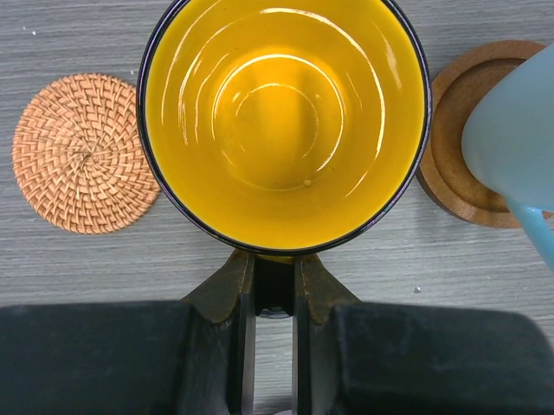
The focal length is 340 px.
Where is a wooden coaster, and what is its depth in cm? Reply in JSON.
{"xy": [448, 160], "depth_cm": 20.0}
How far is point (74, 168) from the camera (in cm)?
20.6
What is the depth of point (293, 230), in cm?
11.5
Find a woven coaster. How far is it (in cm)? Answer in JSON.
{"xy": [82, 153], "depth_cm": 20.6}
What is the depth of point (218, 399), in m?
0.06
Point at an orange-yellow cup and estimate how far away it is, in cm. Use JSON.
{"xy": [286, 121], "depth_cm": 13.2}
